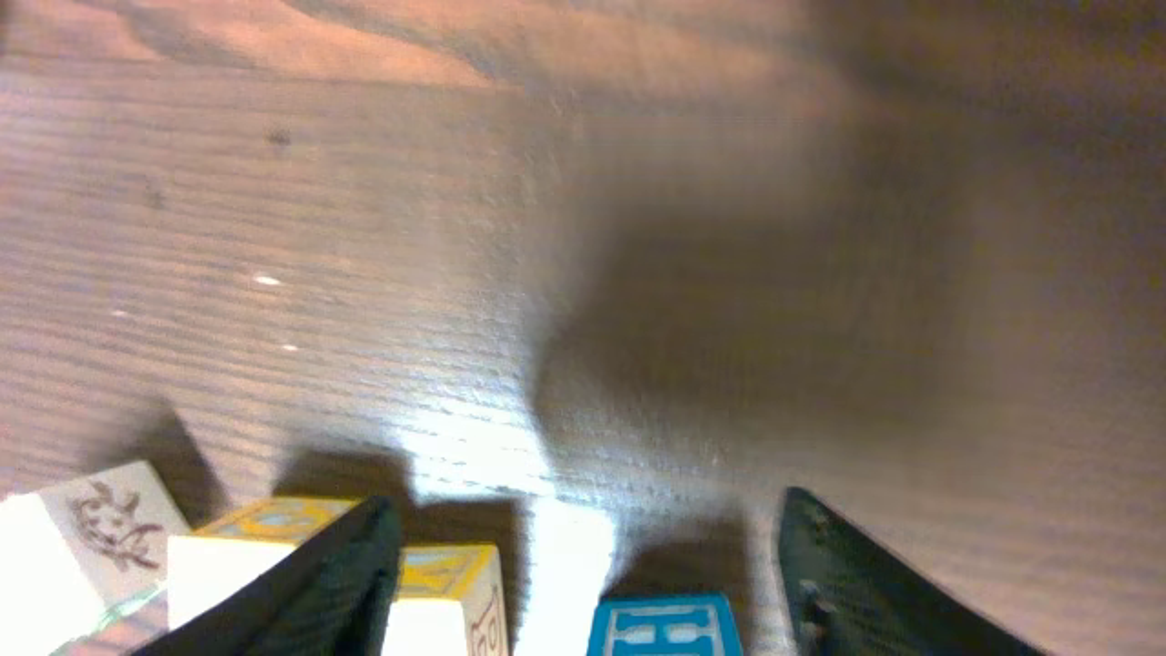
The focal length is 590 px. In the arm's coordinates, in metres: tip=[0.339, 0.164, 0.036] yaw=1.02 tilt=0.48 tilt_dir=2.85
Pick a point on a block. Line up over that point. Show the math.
Block: at (653, 625)
Going straight down, the gripper lands at: (601, 484)
Error right in the image ≈ 0.012 m
Error up in the image ≈ -0.027 m
Image right, in the arm's axes = (cos(yaw), sin(yaw)) = (cos(1.02), sin(1.02)) = (0.523, 0.852)
Image up, in the arm's axes = (-sin(yaw), cos(yaw)) = (-0.852, 0.523)
Move = error right * image right + error up * image up = 0.012 * (0.523, 0.852) + (-0.027) * (-0.852, 0.523) = (0.029, -0.004) m
New position = tip + move = (0.339, 0.164) + (0.029, -0.004) = (0.368, 0.160) m
Length of the move = sqrt(0.029^2 + (-0.004)^2) = 0.029 m
Already lined up (within 0.02 m)? 0.029 >= 0.02, so no
